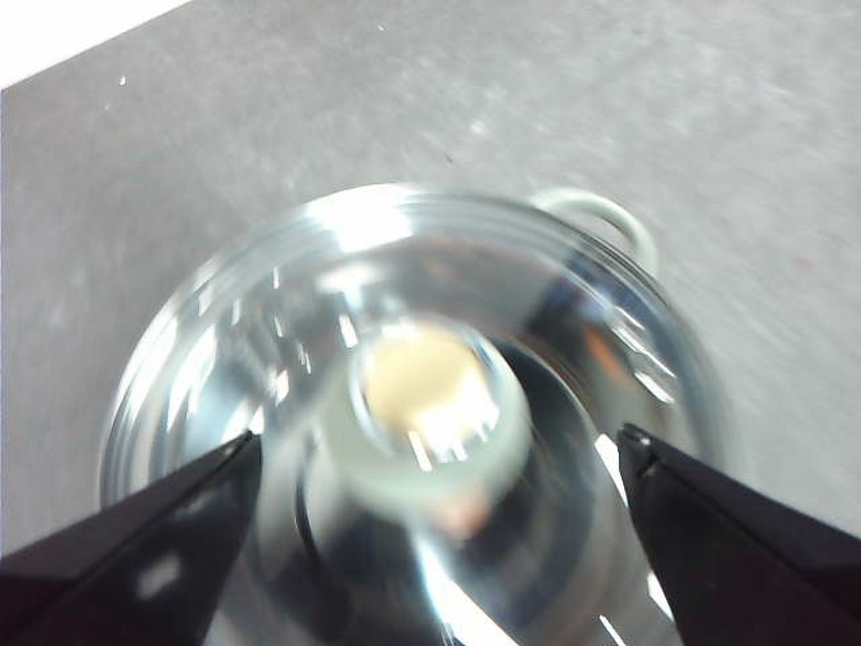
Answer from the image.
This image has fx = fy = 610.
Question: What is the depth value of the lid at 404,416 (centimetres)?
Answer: 18.2 cm

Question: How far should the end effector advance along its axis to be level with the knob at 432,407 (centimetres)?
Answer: 4.8 cm

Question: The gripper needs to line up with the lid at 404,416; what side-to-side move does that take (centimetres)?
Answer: 1.1 cm to the left

